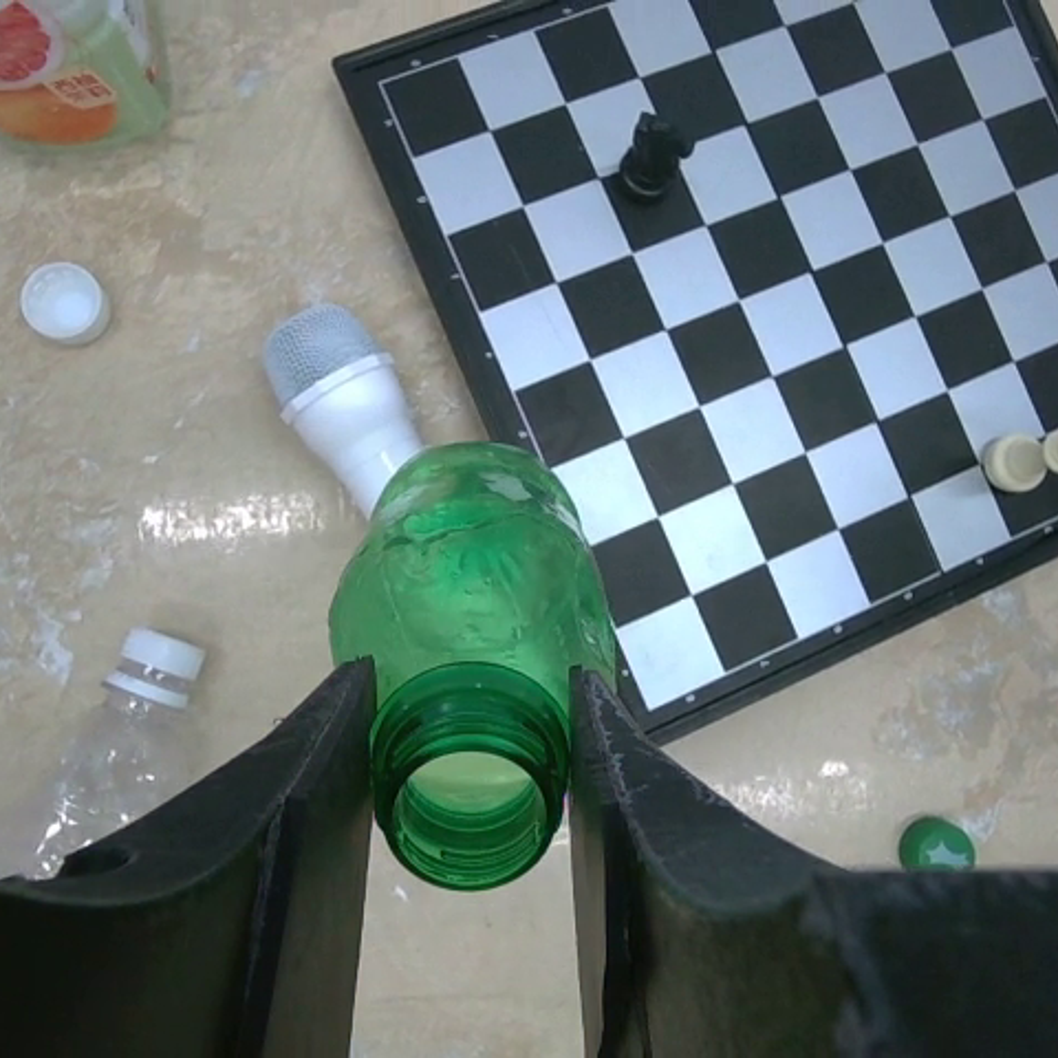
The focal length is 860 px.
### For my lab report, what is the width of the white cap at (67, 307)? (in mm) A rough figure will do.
I'd say 35 millimetres.

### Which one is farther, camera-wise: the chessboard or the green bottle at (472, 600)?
The chessboard is the farther one.

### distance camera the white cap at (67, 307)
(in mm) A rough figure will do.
The white cap at (67, 307) sits about 345 millimetres away.

